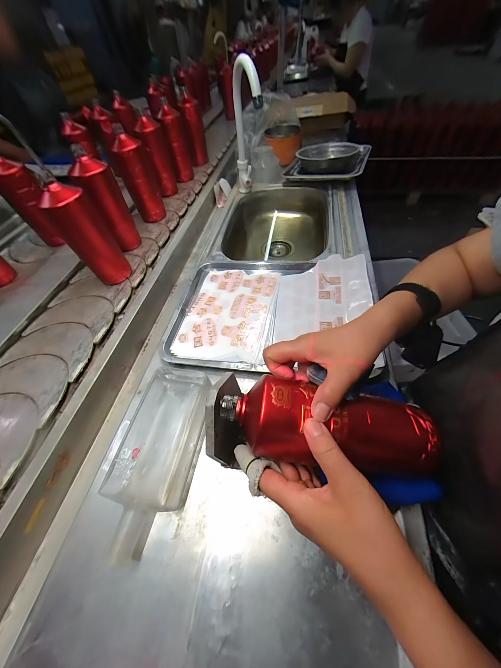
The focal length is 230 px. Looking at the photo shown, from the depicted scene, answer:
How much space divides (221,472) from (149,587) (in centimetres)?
13.1

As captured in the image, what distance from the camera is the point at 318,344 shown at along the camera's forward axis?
243 mm

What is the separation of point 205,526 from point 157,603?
7.8cm

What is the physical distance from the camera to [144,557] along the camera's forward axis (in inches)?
10.77

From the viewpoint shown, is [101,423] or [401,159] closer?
[101,423]

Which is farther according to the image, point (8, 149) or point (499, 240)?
point (8, 149)

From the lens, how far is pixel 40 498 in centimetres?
31.7

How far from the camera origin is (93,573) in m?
0.271

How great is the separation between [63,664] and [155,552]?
0.117m

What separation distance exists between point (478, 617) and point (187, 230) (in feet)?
2.615

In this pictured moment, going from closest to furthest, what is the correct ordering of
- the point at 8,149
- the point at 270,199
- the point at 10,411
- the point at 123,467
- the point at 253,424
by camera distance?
the point at 253,424 < the point at 123,467 < the point at 10,411 < the point at 270,199 < the point at 8,149

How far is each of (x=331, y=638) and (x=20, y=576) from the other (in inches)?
15.13

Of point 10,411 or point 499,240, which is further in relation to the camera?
point 10,411

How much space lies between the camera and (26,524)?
301mm

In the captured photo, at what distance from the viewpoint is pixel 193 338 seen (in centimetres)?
45.3

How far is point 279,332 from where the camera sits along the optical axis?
44.7 cm

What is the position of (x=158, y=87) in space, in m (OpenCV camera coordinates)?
(-0.406, -1.083, 1.021)

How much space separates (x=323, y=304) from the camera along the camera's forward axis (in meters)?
0.472

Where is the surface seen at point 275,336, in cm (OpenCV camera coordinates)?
(4.8, 0.5, 44.2)

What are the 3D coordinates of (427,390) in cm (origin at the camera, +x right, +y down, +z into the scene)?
(23.6, 7.5, 30.9)

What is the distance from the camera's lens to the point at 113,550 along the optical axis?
0.827 feet

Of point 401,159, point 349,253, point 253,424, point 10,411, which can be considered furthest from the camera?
point 401,159
